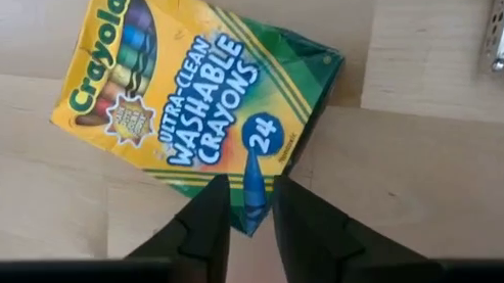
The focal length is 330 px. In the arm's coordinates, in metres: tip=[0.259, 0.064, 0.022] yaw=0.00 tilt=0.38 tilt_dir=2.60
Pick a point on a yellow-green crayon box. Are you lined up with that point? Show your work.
Yellow-green crayon box: pixel (194, 95)
Going straight down, the gripper lands at: (255, 189)
Offset right in the image ≈ -0.022 m
Offset up in the image ≈ 0.030 m
Image right, in the arm's axes = (cos(yaw), sin(yaw)) = (cos(0.00), sin(0.00)) = (1.000, 0.000)
Image up, in the arm's axes = (-sin(yaw), cos(yaw)) = (0.000, 1.000)
Move = offset right * image right + offset up * image up = -0.022 * (1.000, 0.000) + 0.030 * (0.000, 1.000) = (-0.022, 0.030) m
Goal = tip + move = (0.259, 0.064) + (-0.022, 0.030) = (0.237, 0.094) m
Length of the move = sqrt((-0.022)^2 + 0.030^2) = 0.037 m
Lined up (within 0.02 m)? 0.037 >= 0.02, so no
